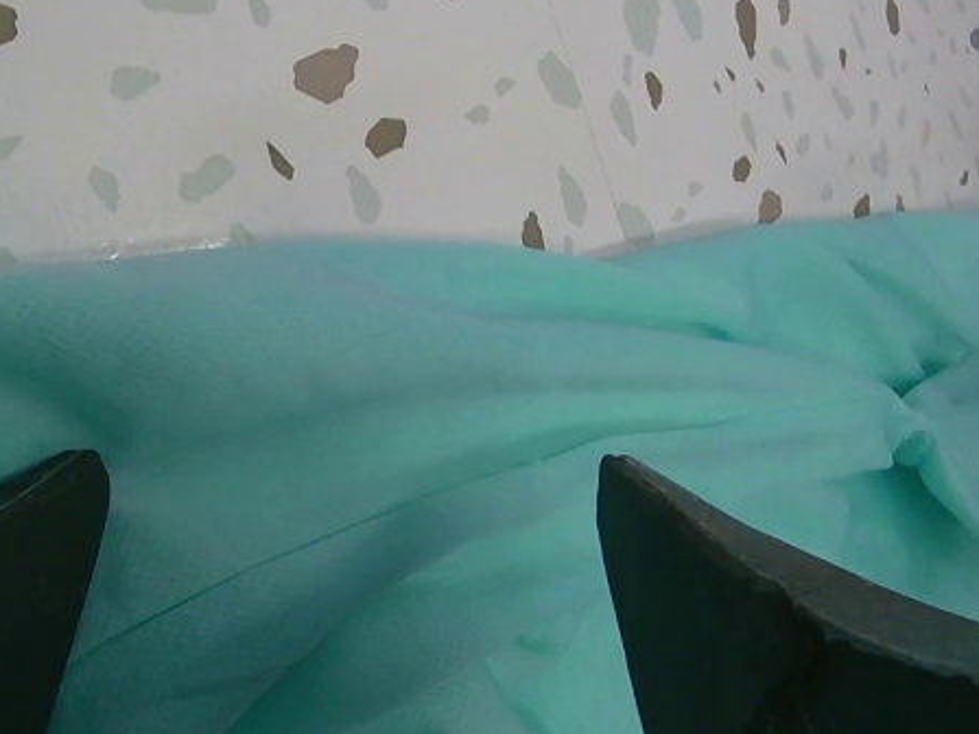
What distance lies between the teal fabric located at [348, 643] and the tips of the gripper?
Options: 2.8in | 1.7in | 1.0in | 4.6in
1.7in
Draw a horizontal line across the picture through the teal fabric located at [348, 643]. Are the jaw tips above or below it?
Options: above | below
above
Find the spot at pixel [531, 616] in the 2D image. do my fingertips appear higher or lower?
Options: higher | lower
higher
